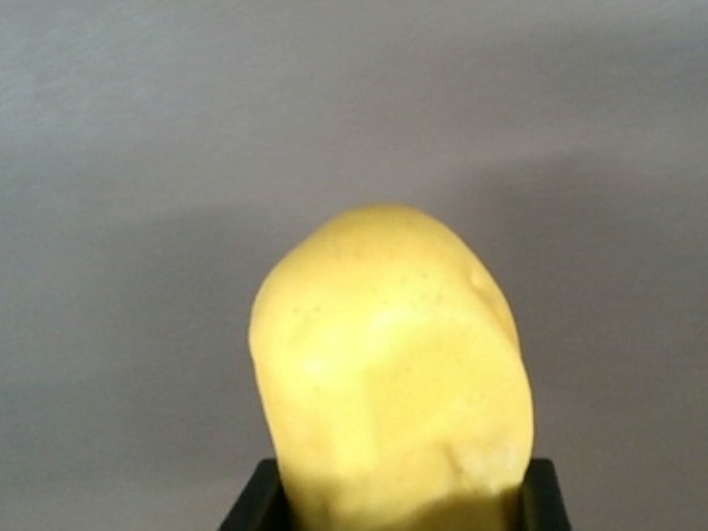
[request] Let me know the depth of the potato seen at (390, 357). (Unit: centimeters) Round it. Use a full sentence.
[reply] The depth of the potato seen at (390, 357) is 13 centimetres.
[request] Depth of point (319, 453) from the viewer? (Unit: centimeters) Round it. Use a full sentence.
[reply] The camera is separated from point (319, 453) by 13 centimetres.
[request] If I'm looking through this camera, how far away is point (329, 507)? (Unit: centimeters) Round it. Use a full sentence.
[reply] The camera is separated from point (329, 507) by 13 centimetres.
[request] whats closer to the camera point (321, 104) or point (306, 271)
Use a full sentence.
[reply] Out of point (321, 104) and point (306, 271), closest to the camera is point (306, 271).
[request] Distance of point (553, 138) from the lens? (Unit: centimeters) Round it. Use a full sentence.
[reply] In this image, the depth of point (553, 138) is roughly 24 centimetres.
[request] What depth would a depth sensor at the camera report for point (108, 298)? (Unit: centimeters) Round it. Use a full sentence.
[reply] From the lens, point (108, 298) is about 26 centimetres away.
